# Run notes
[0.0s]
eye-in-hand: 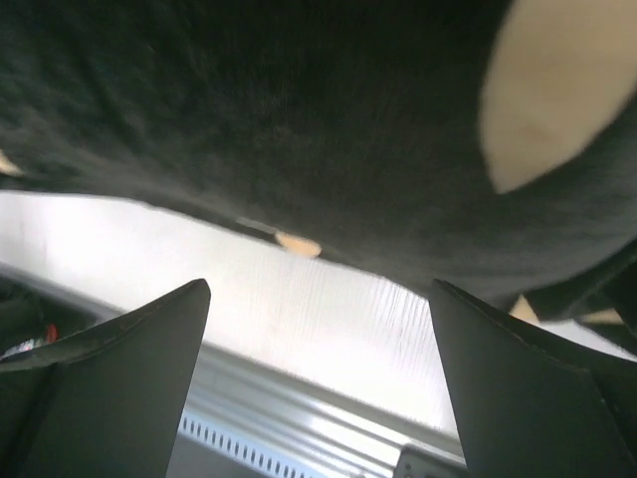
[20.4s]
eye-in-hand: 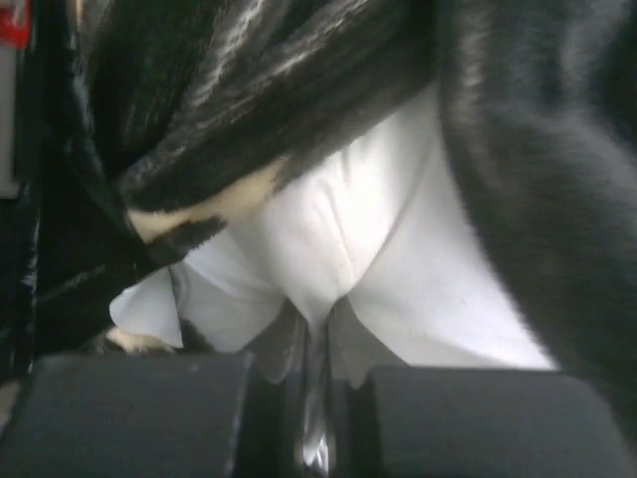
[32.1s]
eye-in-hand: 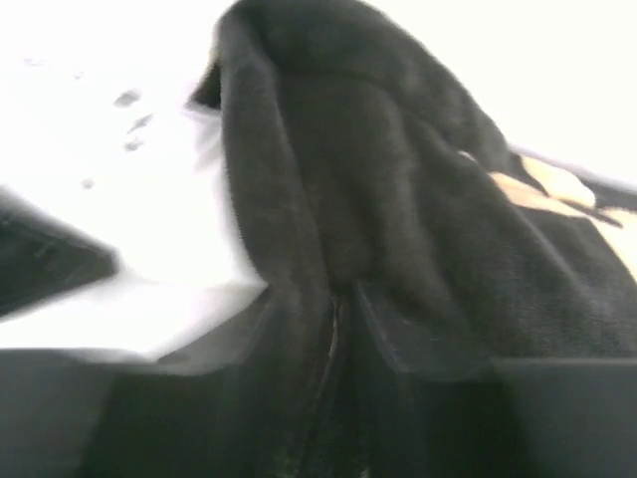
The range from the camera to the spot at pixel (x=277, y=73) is seven inches.
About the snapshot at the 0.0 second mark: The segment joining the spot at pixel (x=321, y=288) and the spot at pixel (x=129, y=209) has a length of ten inches.
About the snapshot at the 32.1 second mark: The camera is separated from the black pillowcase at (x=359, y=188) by six inches.
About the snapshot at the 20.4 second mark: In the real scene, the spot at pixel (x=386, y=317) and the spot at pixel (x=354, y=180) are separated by two inches, point to point.
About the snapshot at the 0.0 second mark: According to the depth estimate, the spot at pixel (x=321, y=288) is fifteen inches from the camera.
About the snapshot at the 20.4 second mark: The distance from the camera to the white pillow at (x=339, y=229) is five inches.
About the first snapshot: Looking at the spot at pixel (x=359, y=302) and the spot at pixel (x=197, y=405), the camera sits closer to the spot at pixel (x=359, y=302).
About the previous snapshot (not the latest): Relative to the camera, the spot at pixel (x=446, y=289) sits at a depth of five inches.
